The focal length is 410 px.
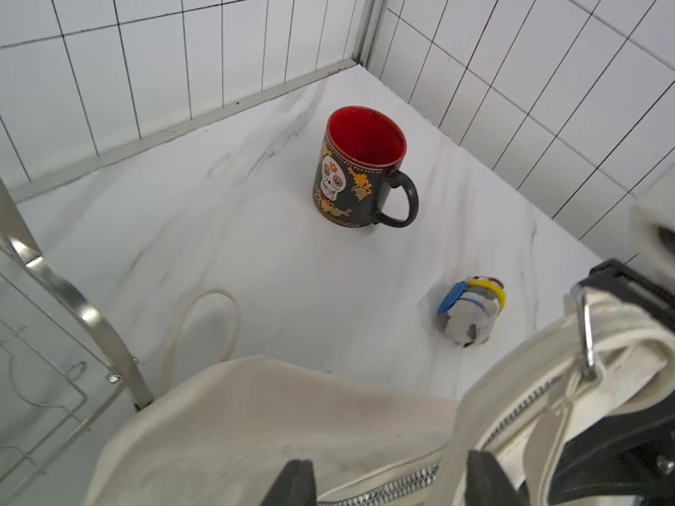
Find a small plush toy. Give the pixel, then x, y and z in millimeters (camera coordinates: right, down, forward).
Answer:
(472, 310), at (159, 62, 466)

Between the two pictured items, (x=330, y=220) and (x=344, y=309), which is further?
(x=330, y=220)

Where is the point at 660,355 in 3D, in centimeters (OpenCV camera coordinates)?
(11.0, 3.2, 13.1)

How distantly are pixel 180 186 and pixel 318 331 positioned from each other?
9.59 inches

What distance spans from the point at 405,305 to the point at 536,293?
215 mm

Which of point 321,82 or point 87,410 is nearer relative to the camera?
point 87,410

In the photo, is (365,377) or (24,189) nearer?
(365,377)

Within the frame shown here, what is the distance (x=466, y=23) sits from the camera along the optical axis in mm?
642

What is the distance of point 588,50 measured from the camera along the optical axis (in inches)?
21.54

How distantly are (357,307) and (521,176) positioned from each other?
41.3cm

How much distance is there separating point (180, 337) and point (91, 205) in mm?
181

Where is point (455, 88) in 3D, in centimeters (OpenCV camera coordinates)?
(21.4, -27.3, 70.7)

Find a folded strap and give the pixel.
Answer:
(624,341)

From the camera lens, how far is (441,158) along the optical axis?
0.695 metres

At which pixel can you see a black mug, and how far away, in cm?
(359, 170), 46.3 cm

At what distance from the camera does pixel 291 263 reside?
50.5 cm

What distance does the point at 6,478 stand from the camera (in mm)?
342

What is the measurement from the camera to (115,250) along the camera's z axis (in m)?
0.461

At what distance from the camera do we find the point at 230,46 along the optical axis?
1.898 feet

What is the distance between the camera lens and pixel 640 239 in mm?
133
